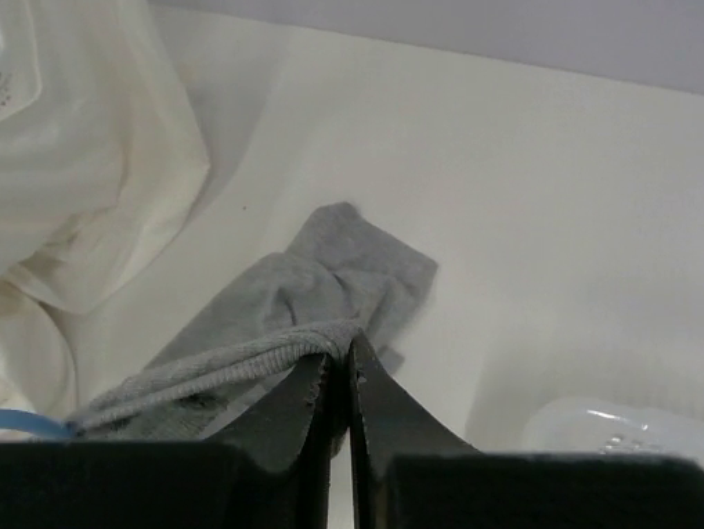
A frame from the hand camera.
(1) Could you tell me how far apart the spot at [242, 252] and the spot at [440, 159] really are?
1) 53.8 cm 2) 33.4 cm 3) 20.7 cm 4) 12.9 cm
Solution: 3
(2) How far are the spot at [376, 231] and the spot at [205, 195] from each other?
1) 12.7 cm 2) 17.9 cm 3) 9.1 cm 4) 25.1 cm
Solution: 2
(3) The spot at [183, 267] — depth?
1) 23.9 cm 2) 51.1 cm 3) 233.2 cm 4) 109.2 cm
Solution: 2
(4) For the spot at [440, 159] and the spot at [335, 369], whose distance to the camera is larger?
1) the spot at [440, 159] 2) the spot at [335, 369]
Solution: 1
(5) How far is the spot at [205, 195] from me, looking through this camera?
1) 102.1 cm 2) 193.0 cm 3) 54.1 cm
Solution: 3
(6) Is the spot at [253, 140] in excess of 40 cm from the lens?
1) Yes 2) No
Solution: 1
